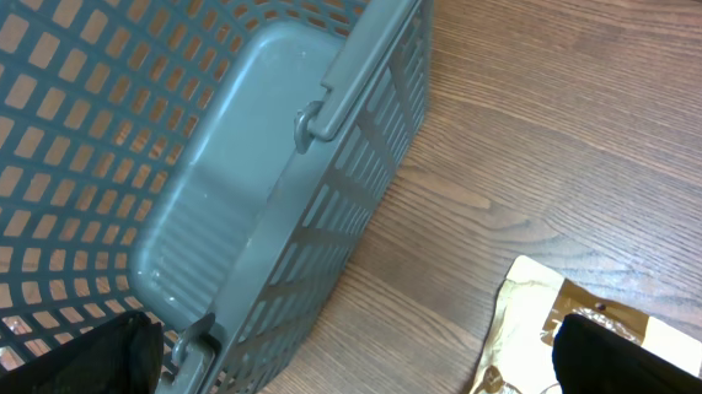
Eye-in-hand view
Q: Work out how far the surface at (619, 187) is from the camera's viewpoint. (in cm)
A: 36.3 cm
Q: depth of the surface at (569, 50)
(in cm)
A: 39.5 cm
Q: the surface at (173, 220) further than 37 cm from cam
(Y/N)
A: Y
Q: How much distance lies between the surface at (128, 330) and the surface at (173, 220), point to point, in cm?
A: 41.7 cm
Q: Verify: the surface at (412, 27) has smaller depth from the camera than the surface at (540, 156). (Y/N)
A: Y
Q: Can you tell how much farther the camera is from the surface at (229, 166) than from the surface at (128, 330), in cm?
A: 37.5 cm
